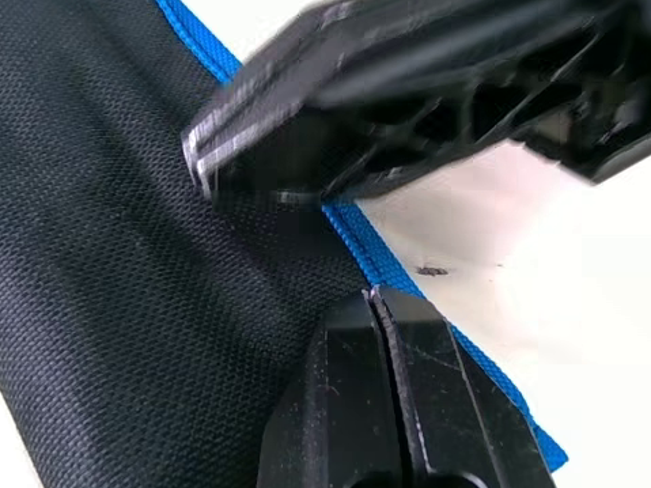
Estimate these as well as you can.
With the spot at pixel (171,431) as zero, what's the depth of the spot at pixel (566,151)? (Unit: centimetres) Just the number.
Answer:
4.5
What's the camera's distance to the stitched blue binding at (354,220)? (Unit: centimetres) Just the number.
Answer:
11.5
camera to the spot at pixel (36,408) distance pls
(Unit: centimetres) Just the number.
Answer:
8.1
